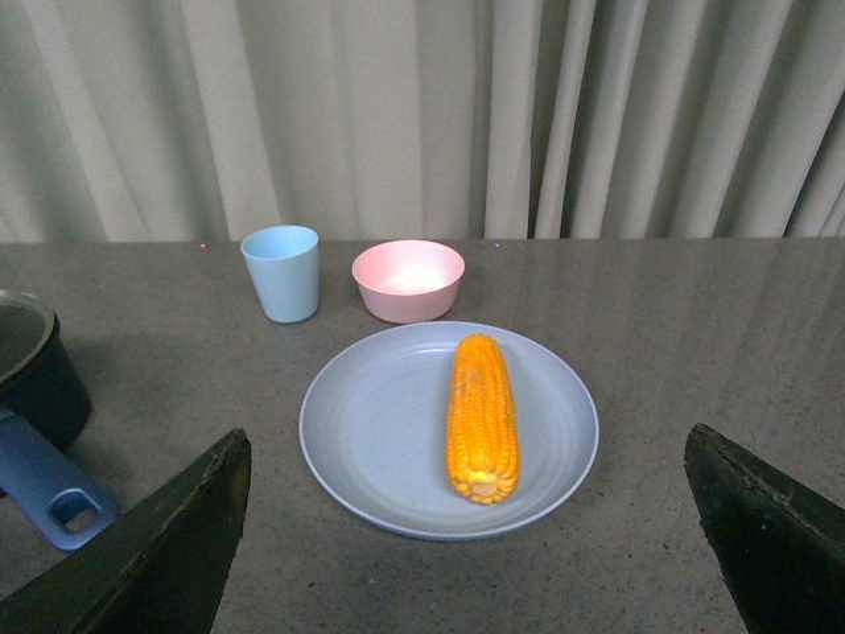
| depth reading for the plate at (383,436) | 40.6 cm |
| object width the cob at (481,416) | 5.0 cm |
